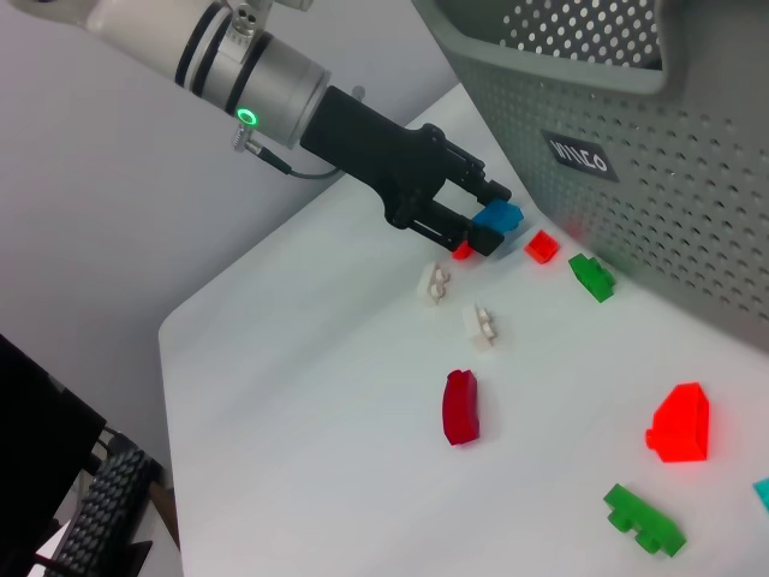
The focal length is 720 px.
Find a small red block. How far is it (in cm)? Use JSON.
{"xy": [543, 247], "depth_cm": 47.6}
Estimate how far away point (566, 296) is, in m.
0.440
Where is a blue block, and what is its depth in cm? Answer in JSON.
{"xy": [502, 216], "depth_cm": 50.6}
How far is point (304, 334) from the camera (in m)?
0.592
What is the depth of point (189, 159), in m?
0.768
